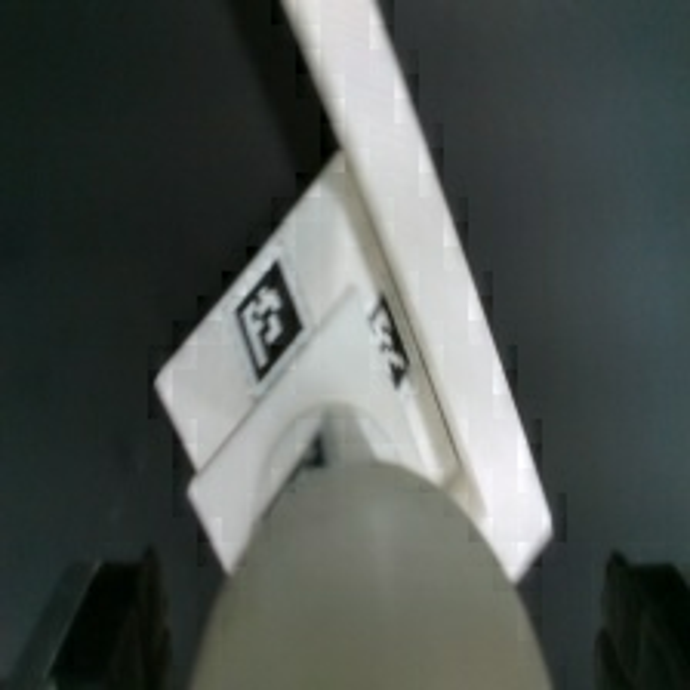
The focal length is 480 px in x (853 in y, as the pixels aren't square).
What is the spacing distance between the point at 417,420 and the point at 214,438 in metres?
0.08

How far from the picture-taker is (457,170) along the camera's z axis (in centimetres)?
19.7

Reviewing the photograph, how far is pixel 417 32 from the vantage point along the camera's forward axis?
0.618 ft

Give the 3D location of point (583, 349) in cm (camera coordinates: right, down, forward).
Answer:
(10.2, 0.3, 21.4)

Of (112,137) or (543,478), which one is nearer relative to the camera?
(112,137)

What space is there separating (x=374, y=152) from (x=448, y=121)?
48 mm

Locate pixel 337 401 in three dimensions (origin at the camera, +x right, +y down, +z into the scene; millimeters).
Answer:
(-3, 10, 131)

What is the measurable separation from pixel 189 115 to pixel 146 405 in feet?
0.21

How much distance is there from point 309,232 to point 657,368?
0.532 feet

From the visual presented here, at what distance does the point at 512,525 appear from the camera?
0.18 meters

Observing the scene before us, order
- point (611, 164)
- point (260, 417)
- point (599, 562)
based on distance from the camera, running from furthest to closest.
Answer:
point (599, 562), point (611, 164), point (260, 417)

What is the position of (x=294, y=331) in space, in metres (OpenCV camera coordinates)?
(-0.020, -0.002, 0.172)

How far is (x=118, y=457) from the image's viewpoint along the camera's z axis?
0.622ft

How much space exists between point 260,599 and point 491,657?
31 mm

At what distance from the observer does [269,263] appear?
0.585 feet

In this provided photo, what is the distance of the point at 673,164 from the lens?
210 millimetres

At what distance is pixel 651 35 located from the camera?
20.2 centimetres

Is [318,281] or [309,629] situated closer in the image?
[309,629]

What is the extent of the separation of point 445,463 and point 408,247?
58mm

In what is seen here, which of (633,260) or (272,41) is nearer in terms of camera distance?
(272,41)

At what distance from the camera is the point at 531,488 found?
18.4 centimetres

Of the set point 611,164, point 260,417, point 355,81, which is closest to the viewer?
point 260,417

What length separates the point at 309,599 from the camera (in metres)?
0.06
